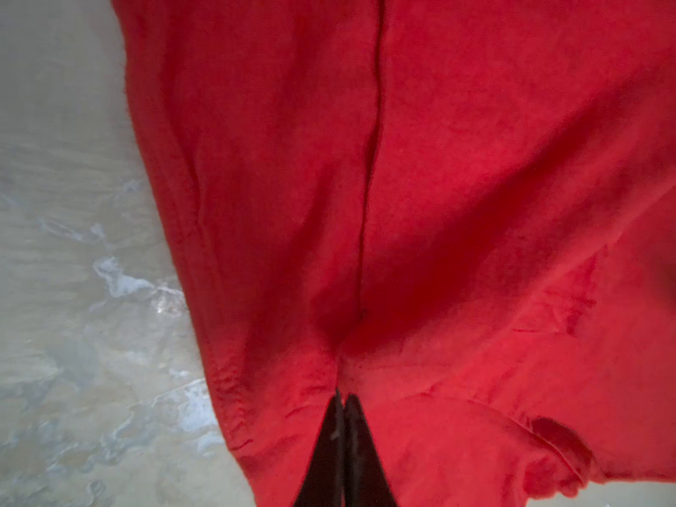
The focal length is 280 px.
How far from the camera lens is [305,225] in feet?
0.362

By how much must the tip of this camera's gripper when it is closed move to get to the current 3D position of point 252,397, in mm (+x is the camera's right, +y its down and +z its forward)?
(-36, 7, 22)

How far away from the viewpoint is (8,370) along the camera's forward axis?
10.3 centimetres

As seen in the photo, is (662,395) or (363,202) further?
(662,395)

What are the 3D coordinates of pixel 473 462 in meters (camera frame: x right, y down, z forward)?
(0.078, 0.113, 0.166)

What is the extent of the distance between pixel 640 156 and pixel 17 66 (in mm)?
237

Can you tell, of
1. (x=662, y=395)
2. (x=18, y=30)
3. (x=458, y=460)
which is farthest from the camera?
(x=662, y=395)

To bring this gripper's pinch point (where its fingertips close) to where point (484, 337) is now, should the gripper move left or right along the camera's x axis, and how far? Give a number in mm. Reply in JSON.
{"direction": "right", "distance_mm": 61}

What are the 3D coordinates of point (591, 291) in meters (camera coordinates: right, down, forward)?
(0.139, 0.019, 0.153)

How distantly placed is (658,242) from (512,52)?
0.465 ft

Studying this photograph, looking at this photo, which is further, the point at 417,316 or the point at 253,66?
the point at 417,316

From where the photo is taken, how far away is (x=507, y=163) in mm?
119

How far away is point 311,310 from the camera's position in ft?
0.383

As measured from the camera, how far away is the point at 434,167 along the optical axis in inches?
4.49

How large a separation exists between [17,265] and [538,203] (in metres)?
0.193

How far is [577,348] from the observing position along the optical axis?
0.533ft

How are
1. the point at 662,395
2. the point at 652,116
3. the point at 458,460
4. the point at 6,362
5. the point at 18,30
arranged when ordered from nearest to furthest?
the point at 18,30, the point at 6,362, the point at 652,116, the point at 458,460, the point at 662,395

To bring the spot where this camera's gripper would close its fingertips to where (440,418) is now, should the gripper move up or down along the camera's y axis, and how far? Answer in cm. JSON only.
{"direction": "down", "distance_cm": 3.3}

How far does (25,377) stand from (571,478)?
0.274 meters

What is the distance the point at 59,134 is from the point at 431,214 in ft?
0.433

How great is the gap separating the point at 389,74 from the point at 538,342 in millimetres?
148

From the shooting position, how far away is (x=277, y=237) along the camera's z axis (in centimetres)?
11.0

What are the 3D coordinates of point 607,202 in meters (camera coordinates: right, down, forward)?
(0.122, -0.022, 0.125)

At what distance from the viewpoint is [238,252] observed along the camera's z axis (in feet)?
0.358

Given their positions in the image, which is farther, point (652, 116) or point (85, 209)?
point (652, 116)

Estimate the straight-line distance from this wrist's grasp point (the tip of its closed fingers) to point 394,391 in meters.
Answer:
0.039

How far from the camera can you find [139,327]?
0.361ft
